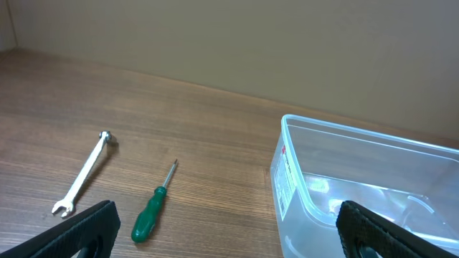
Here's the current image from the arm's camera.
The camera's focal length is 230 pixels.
In a left-to-right scan of the image, is the green screwdriver at [145, 222] met before or after the midpoint? Before.
Which way should the gripper move sideways to back away from the green screwdriver at [145, 222], left or right, from the camera's view? Right.
